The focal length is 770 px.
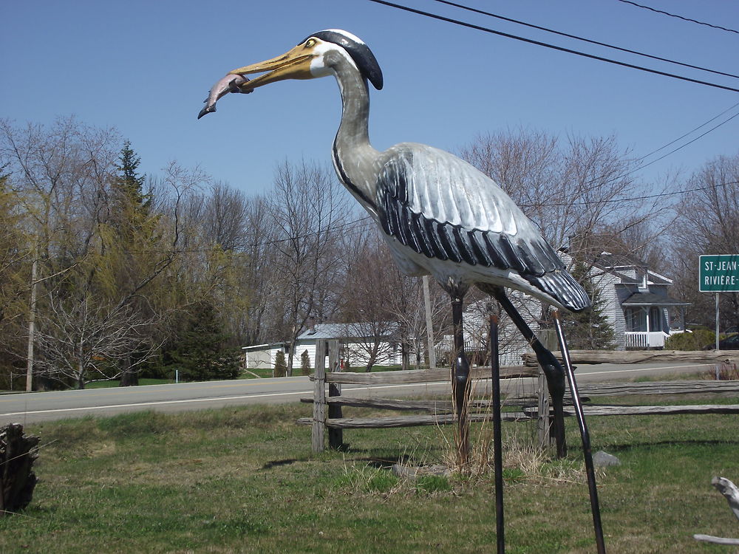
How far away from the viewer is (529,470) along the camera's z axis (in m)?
6.54

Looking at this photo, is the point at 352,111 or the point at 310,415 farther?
the point at 310,415

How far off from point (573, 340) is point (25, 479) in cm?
2587

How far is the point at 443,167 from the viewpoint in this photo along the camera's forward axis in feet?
20.6

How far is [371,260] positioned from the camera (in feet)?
111

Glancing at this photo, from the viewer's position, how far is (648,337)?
40.8 m

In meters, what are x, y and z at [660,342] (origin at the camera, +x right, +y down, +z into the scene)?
(15.77, 3.55, 41.53)

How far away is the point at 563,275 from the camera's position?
592cm

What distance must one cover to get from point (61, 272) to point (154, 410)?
14851mm

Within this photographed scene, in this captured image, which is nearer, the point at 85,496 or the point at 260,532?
the point at 260,532

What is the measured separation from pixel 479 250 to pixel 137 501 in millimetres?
3618

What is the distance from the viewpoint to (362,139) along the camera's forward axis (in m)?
6.55

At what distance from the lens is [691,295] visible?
50.3 m

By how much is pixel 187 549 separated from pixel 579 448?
5.00 meters

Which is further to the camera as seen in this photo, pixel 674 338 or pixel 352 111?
pixel 674 338

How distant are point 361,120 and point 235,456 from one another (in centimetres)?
471

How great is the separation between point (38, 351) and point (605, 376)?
18.9 m

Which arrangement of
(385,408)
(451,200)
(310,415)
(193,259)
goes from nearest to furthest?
(451,200), (385,408), (310,415), (193,259)

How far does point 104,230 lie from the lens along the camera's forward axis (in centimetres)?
2791

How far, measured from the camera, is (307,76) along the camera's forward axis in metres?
6.60

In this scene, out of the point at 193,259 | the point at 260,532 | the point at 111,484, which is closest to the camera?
the point at 260,532

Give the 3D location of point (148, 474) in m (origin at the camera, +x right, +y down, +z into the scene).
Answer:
(-2.37, 2.12, 8.21)

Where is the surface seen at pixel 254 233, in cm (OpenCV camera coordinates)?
(-746, -285, 4969)
